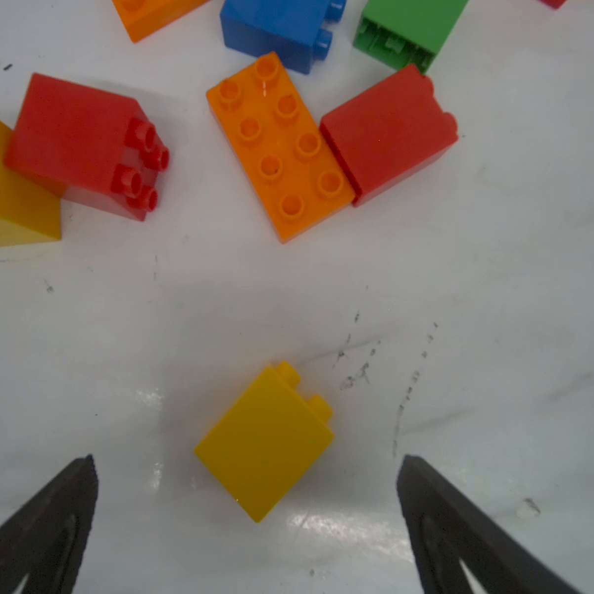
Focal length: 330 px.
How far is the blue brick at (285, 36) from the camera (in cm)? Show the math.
Physical span ≈ 4.3 cm
Edge pixels: (223, 36), (331, 36)
Apparent span = 331 - 223 = 108 px
Depth = focal length · physical span / apparent span = 330 · 4.3 / 108 = 13.1 cm
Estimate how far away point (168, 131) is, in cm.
14.0
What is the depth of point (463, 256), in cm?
12.7
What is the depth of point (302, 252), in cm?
13.2
